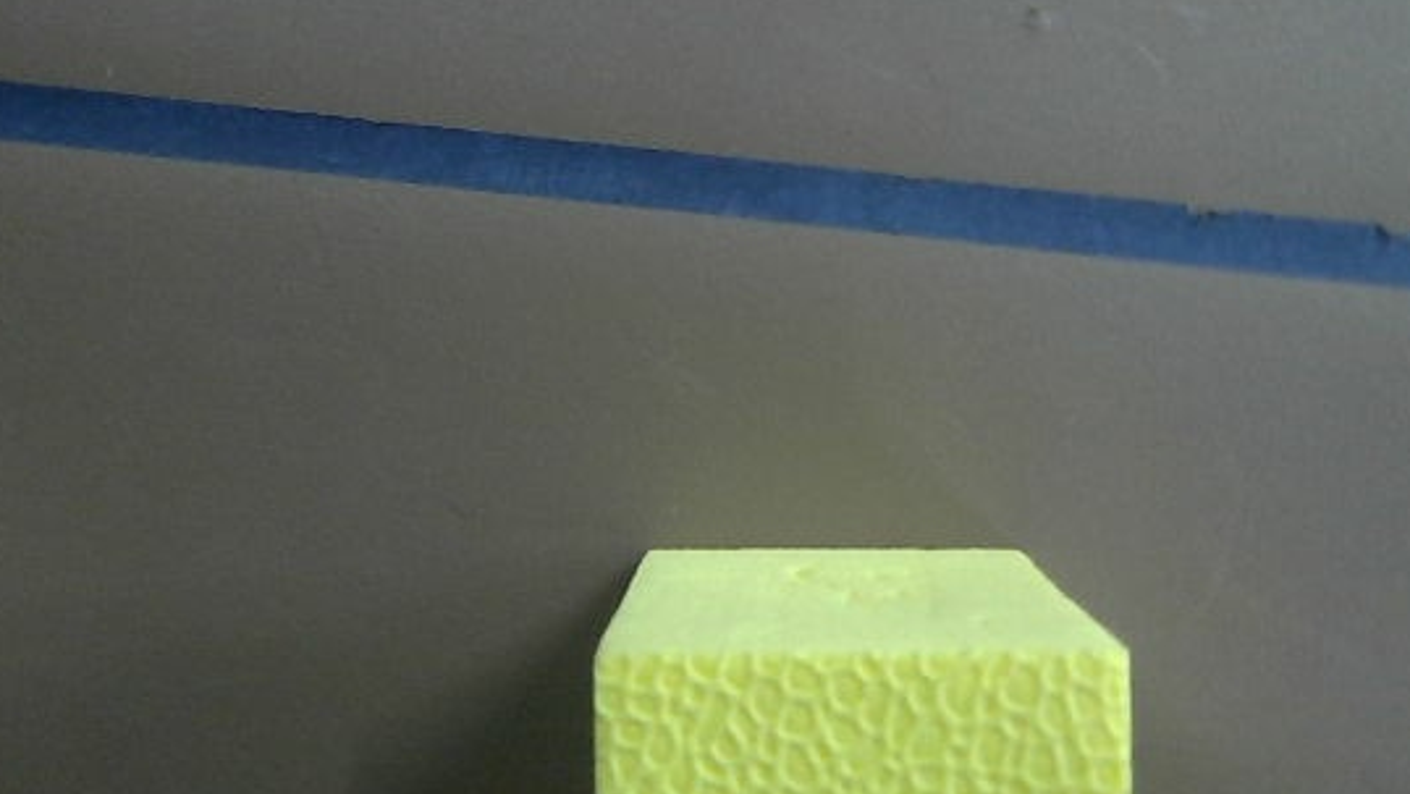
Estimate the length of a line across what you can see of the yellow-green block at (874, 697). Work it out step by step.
True span ≈ 5.9 cm
Edges: (596, 697), (1128, 697)
Apparent span = 1128 - 596 = 532 px
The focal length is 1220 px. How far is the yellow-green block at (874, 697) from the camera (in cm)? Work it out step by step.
Distance = focal length × true span / apparent span = 1220 × 5.9 / 532 = 13.5 cm
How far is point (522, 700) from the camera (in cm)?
19.5
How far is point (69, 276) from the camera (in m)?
0.200
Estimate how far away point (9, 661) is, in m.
0.196
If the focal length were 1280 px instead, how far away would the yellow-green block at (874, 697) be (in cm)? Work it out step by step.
Distance = focal length × true span / apparent span = 1280 × 5.9 / 532 = 14.2 cm
